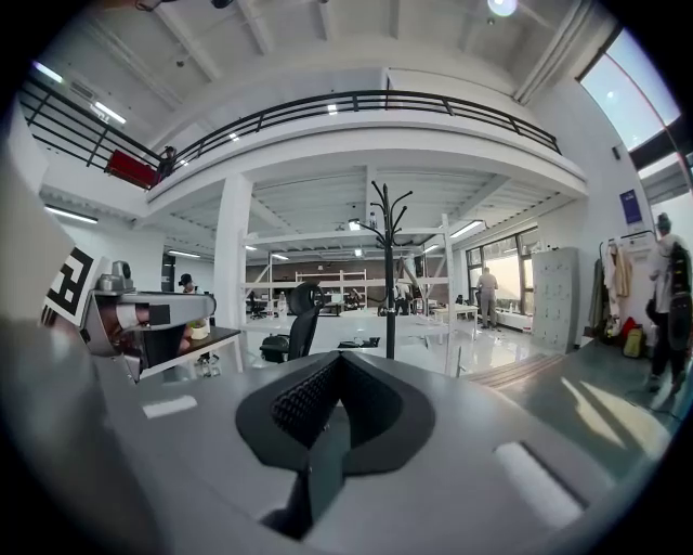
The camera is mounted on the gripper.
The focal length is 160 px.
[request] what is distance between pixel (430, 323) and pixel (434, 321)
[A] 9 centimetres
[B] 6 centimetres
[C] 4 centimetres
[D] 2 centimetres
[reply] [A] 9 centimetres
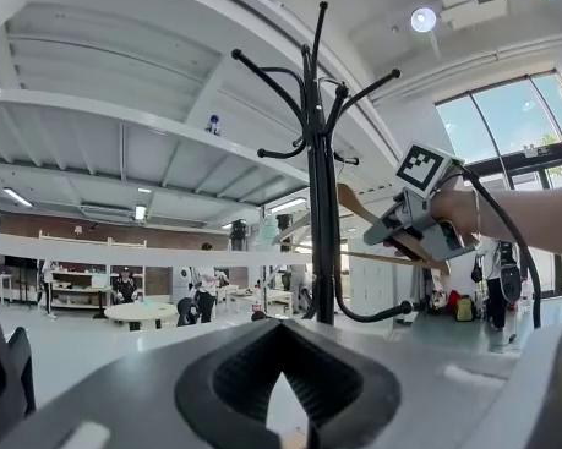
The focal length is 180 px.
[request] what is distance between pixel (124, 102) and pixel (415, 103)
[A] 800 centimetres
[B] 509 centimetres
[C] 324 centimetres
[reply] [B] 509 centimetres
